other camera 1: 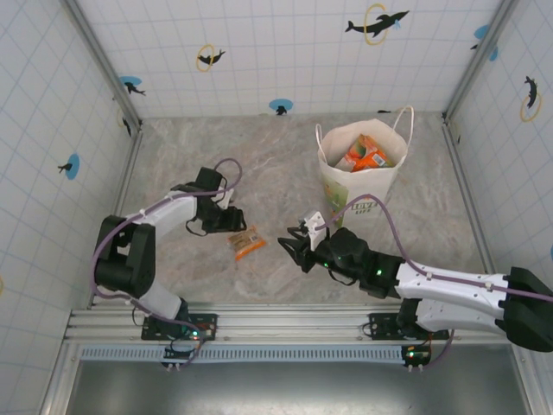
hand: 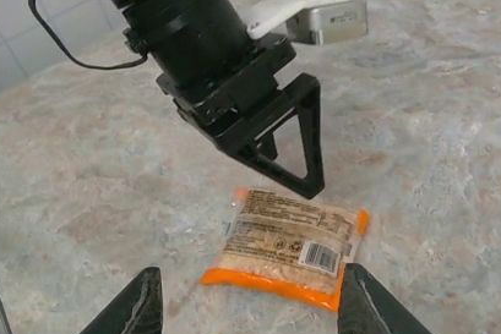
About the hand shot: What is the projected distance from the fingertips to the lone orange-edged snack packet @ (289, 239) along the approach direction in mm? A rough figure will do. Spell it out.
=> one hundred seventy-three millimetres
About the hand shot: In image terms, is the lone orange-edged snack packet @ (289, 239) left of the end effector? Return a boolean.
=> false
